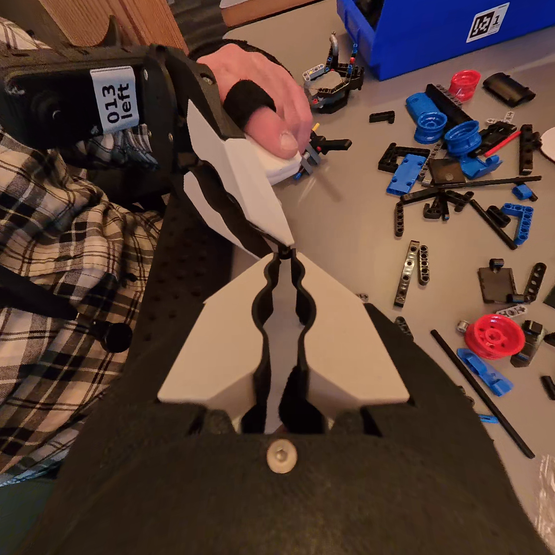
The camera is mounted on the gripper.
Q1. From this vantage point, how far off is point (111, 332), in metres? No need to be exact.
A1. 0.28 metres.

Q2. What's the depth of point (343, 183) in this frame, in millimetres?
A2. 311 millimetres.

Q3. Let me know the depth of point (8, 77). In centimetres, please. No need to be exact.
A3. 13 centimetres.

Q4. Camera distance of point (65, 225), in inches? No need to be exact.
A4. 12 inches.

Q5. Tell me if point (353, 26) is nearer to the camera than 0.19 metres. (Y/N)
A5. N.

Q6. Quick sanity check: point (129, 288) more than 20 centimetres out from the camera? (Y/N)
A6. Y.

